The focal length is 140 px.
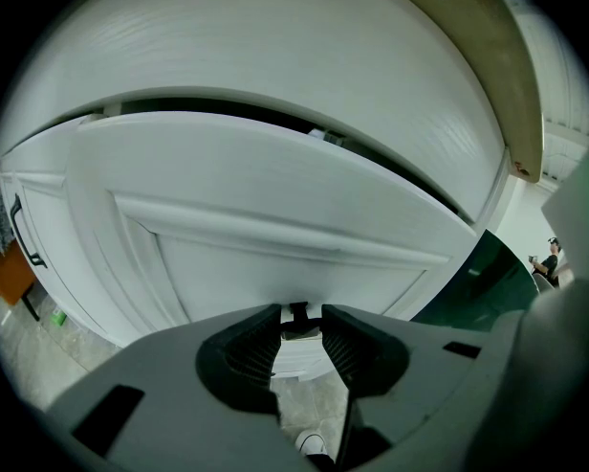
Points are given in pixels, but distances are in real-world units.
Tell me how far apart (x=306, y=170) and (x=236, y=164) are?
0.026 m

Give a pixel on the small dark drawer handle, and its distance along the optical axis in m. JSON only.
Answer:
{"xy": [298, 312], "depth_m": 0.100}

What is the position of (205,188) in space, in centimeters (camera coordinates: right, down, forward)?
(-3.5, -1.9, 5.0)

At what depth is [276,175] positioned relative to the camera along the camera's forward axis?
0.053 metres

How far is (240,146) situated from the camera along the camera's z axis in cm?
4.4

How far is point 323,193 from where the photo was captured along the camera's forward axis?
0.060 m

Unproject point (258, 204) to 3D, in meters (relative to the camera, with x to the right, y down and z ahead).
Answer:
(-0.015, -0.013, 0.058)

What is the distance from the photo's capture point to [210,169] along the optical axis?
0.047m

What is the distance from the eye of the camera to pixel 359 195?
63mm

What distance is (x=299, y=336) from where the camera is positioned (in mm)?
92

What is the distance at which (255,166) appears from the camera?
4.9cm

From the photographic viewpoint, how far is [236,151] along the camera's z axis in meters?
0.045
